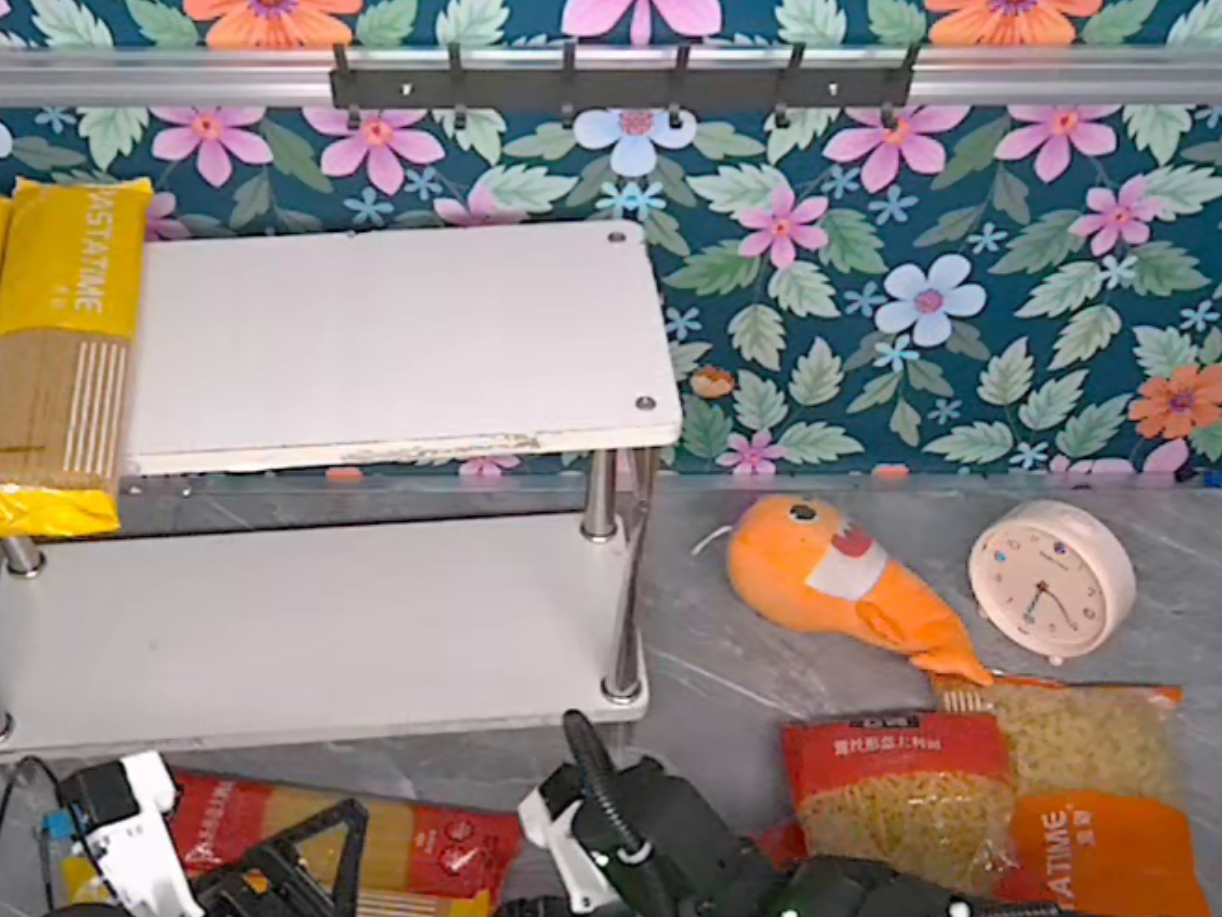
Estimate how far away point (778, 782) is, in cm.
103.3
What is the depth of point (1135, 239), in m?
1.078
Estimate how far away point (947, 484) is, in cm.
124.9
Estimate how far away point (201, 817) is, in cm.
98.9
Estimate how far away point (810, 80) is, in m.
0.931
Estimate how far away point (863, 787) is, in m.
0.973
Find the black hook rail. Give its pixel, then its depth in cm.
(458, 92), 93.5 cm
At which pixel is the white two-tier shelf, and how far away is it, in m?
(380, 488), 1.262 m
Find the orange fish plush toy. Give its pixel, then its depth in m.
(791, 551), 1.066 m
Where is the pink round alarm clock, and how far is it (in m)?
(1057, 577), 1.057 m
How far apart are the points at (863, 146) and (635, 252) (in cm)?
24.6
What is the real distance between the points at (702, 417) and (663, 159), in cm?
25.9
